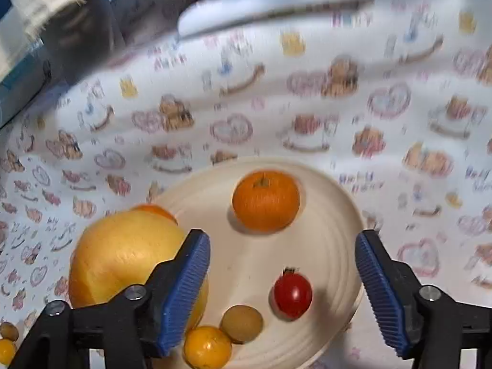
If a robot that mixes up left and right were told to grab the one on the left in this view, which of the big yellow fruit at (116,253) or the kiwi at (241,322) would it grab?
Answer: The kiwi
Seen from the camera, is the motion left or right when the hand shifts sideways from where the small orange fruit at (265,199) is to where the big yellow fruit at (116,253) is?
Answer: Left
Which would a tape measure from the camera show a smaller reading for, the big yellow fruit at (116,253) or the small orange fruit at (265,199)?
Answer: The big yellow fruit
